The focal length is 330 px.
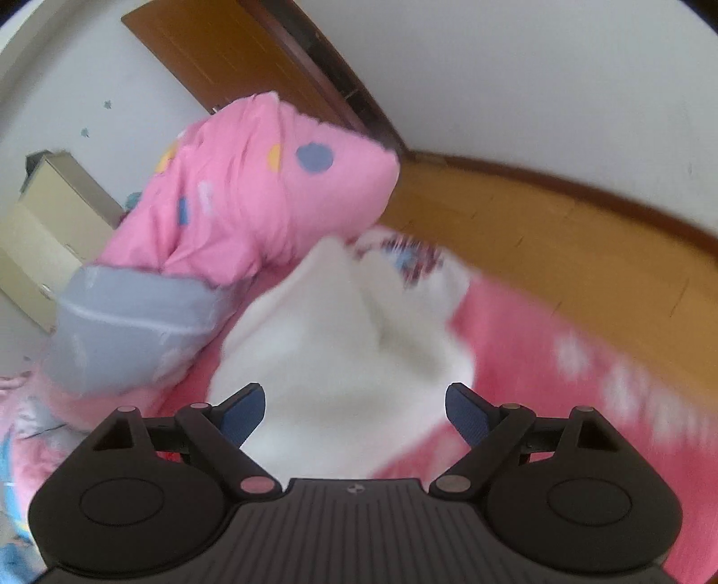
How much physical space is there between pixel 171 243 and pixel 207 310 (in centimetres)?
11.5

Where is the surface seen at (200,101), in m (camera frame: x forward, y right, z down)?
(1.633, -0.960, -1.298)

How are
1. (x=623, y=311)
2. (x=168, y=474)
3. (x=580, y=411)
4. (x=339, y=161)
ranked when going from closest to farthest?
(x=168, y=474), (x=580, y=411), (x=339, y=161), (x=623, y=311)

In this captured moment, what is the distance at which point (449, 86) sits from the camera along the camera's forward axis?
113.4cm

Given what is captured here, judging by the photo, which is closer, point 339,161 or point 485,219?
point 339,161

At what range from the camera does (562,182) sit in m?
1.07

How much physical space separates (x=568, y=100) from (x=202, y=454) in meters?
1.23

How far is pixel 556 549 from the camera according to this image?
1.36 inches

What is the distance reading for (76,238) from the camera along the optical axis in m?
1.52

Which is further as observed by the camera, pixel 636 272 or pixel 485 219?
pixel 485 219

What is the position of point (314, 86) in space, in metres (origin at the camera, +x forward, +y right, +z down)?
(1.930, -0.279, -1.540)

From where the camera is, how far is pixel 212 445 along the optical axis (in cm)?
6.8

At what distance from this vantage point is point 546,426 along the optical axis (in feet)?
0.25

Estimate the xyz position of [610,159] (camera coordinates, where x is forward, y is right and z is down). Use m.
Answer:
(0.809, 0.867, -0.512)

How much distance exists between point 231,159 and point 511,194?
1293 millimetres

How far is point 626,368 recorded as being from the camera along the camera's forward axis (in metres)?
0.20

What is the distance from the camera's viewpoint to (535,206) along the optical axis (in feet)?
3.88

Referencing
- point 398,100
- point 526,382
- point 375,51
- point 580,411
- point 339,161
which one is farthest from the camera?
point 398,100

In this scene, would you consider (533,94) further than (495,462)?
Yes

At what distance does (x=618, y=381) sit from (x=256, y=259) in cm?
45.6

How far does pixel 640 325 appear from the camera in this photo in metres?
0.71

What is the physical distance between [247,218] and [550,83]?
104.9 cm

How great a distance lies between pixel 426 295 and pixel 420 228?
129.8 cm
